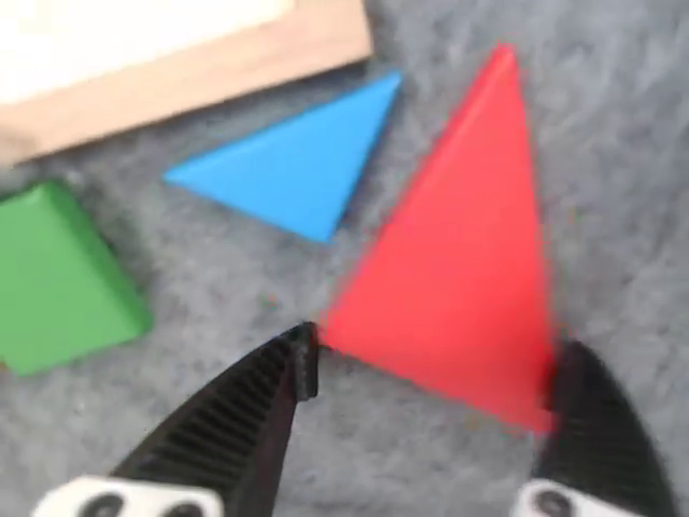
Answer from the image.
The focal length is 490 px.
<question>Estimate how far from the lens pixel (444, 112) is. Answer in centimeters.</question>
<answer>Around 9.4 cm.</answer>
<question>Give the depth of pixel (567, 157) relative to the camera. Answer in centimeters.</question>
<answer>It's roughly 9.8 cm from the lens.</answer>
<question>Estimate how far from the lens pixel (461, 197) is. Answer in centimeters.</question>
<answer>It's 9.4 cm away.</answer>
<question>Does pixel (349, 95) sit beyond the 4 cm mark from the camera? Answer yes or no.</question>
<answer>yes</answer>
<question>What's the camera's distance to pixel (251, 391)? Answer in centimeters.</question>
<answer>Looks like 9.6 cm.</answer>
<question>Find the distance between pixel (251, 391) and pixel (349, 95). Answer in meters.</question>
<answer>Somewhere around 0.059 m.</answer>
